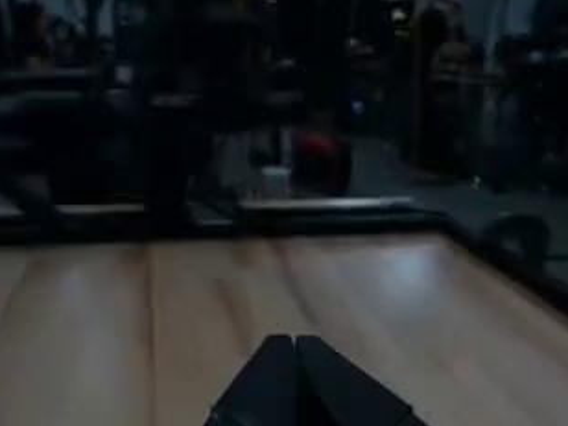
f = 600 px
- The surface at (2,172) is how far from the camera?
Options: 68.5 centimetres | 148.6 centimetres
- 68.5 centimetres
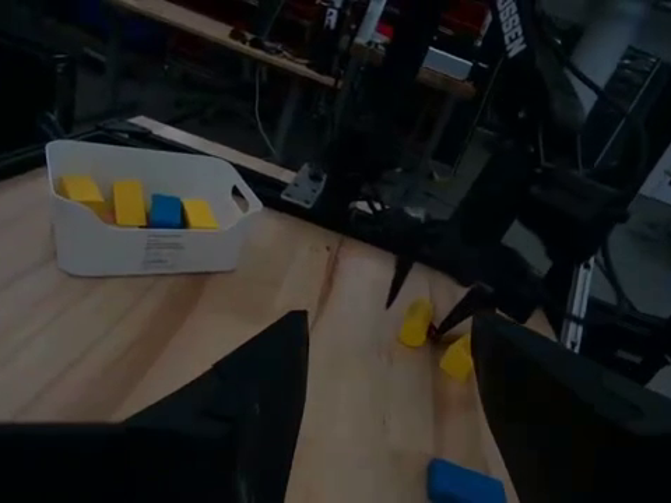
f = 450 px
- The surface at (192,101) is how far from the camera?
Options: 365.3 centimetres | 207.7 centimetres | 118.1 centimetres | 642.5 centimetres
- 365.3 centimetres
